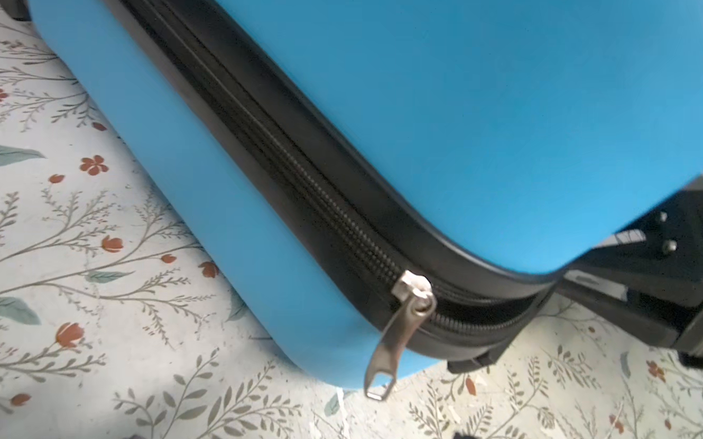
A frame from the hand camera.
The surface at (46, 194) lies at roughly 182 mm from the camera.
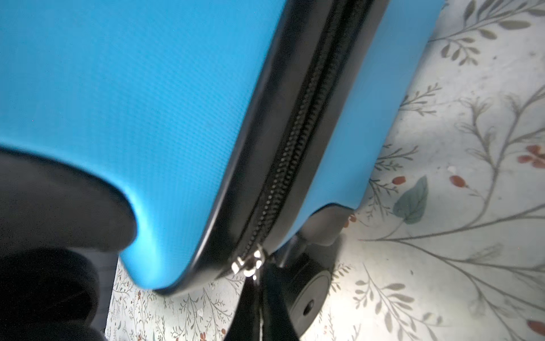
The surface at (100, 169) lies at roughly 48 mm from the camera.
